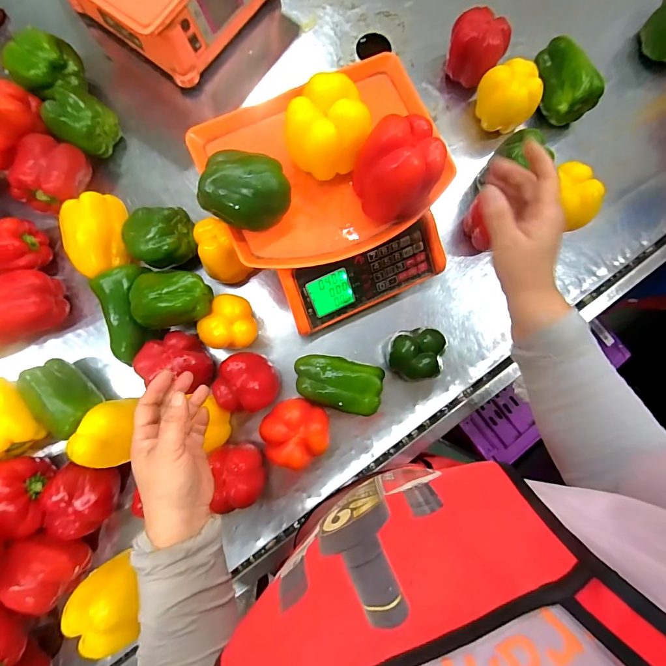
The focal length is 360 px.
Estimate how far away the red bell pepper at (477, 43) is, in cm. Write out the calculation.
Opposite edges: (492, 10), (449, 79)
Real span ≈ 12.5 cm
Apparent span = sqrt((492 - 449)^2 + (79 - 10)^2) = 81 px
Distance = focal length * real span / apparent span = 360 * 12.5 / 81 = 55.6 cm
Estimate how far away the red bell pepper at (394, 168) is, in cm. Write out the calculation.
Opposite edges: (395, 114), (395, 222)
Real span ≈ 11.6 cm
Apparent span = 222 - 114 = 108 px
Distance = focal length * real span / apparent span = 360 * 11.6 / 108 = 38.7 cm
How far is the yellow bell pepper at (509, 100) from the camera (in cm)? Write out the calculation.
Opposite edges: (509, 59), (508, 132)
Real span ≈ 11.2 cm
Apparent span = sqrt((509 - 508)^2 + (132 - 59)^2) = 73 px
Distance = focal length * real span / apparent span = 360 * 11.2 / 73 = 55.2 cm
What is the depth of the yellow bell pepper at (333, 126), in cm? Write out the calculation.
Opposite edges: (326, 72), (326, 181)
Real span ≈ 12.0 cm
Apparent span = 181 - 72 = 109 px
Distance = focal length * real span / apparent span = 360 * 12.0 / 109 = 39.6 cm
